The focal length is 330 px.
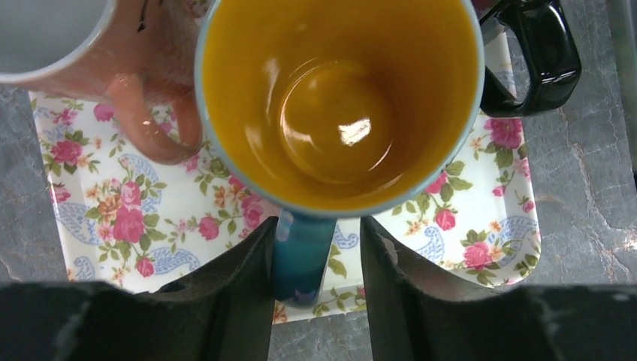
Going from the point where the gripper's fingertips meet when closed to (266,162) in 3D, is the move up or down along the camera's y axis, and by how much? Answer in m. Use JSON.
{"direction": "up", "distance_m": 0.025}

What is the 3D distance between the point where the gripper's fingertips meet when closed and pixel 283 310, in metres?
0.088

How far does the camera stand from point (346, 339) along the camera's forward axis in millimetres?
217

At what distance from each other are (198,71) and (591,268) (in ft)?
0.820

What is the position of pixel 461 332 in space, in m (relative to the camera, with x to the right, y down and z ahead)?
(0.020, 0.022, 0.048)

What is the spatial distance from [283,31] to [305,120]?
0.035 metres

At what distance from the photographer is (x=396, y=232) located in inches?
8.21

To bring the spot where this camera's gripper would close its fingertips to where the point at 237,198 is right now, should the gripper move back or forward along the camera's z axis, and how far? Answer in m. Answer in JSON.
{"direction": "forward", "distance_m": 0.065}

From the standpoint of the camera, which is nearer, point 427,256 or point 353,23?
point 353,23

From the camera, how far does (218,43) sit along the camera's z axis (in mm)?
98

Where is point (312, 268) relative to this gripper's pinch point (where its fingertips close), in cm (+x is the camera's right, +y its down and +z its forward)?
(-0.2, 1.1, -4.0)

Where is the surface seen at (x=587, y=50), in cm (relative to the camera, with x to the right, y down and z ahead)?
(16.3, -8.1, 19.9)

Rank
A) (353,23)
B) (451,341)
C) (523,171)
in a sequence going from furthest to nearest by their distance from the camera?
(523,171)
(353,23)
(451,341)

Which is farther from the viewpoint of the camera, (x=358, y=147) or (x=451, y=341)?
(x=358, y=147)

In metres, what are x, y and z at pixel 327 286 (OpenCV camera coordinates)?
(0.002, 0.069, 0.214)

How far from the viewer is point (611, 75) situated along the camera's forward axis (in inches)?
7.82

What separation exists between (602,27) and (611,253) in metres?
0.141

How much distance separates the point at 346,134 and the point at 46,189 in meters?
0.229

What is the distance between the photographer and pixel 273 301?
4.76 inches

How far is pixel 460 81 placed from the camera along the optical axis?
9.2 cm

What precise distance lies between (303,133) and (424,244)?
0.121 metres

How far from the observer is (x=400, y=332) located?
7.1cm

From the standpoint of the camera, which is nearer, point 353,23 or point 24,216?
point 353,23

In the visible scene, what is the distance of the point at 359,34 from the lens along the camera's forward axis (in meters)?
0.116

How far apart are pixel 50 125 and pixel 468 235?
11.12 inches

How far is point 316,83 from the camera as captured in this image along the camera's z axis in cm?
13.2

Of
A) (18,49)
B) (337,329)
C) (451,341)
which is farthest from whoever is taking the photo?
(337,329)
